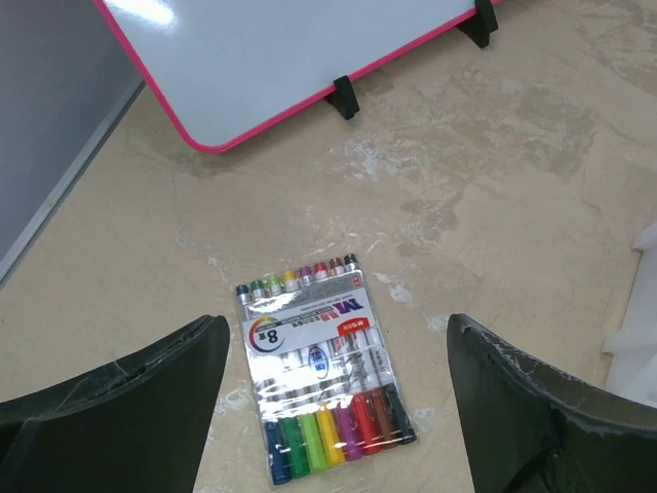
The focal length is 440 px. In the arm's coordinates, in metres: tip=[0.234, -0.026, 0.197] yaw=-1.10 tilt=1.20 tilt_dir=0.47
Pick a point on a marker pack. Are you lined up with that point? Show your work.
Marker pack: at (332, 413)
Going straight down, the gripper lands at: (346, 375)
Offset right in the picture ~ -0.009 m
Offset up in the picture ~ -0.025 m
Picture right, in the arm's axes = (cos(yaw), sin(yaw)) = (cos(-1.10), sin(-1.10)) = (0.454, -0.891)
Picture up, in the arm's axes = (-sin(yaw), cos(yaw)) = (0.891, 0.454)
Move = offset right * picture right + offset up * picture up = -0.009 * (0.454, -0.891) + (-0.025) * (0.891, 0.454) = (-0.026, -0.003) m
Target = tip + move = (0.234, -0.026) + (-0.026, -0.003) = (0.208, -0.029) m
Distance to move = sqrt((-0.026)**2 + (-0.003)**2) = 0.026 m
Lined up (within 0.02 m)? 0.026 >= 0.02, so no
